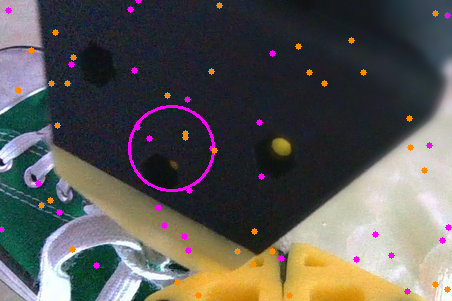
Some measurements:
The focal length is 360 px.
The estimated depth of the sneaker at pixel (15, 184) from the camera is 15.3cm.
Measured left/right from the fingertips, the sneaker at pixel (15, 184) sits 11.6cm left.
